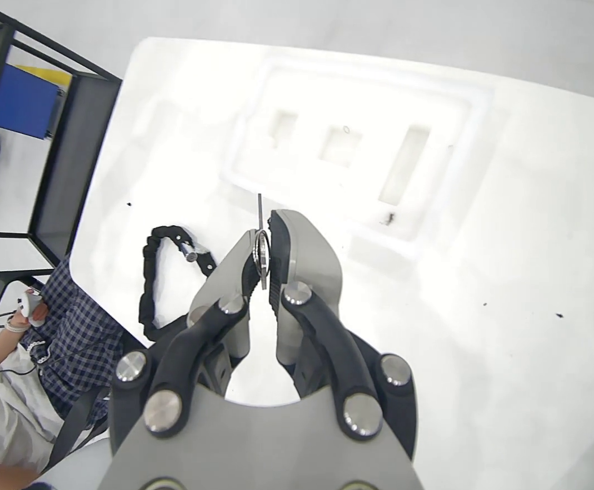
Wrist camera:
the small metal key at <260, 246> depth: 11.5 cm
farther from lens, the point at <410, 238> or the point at <458, 54>: the point at <458, 54>
estimated depth of the point at <115, 160>: 54.7 cm
farthest of the point at <535, 231> and the point at <15, 96>: the point at <15, 96>
the point at <385, 273> depth: 35.9 cm
the point at <45, 346> range from camera: 67.8 cm
spatial distance the small metal key at <260, 246> to the point at <535, 231>: 34.2 cm
